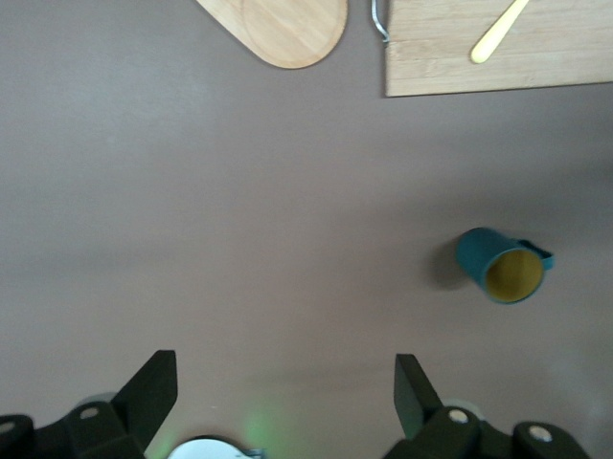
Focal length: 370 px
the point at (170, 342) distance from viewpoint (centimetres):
60.2
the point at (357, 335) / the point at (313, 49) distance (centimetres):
43.2
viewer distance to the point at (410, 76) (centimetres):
47.5
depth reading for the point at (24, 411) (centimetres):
63.4
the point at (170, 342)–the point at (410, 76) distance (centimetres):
53.5
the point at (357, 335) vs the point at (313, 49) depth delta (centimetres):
14.3
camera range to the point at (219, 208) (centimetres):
53.6
